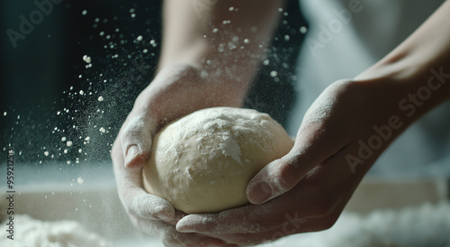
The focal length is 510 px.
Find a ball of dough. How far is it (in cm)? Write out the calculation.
Position in the image: (211, 158)
Opposite edges: (145, 187), (283, 129)
Span in the image = √((283 - 145)² + (187 - 129)²) = 150 px
Physical span ≈ 11.5 cm
Distance = focal length · physical span / span in the image = 510 · 11.5 / 150 = 39.1 cm
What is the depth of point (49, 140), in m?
0.419
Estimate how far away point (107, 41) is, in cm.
43.1
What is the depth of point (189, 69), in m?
0.453
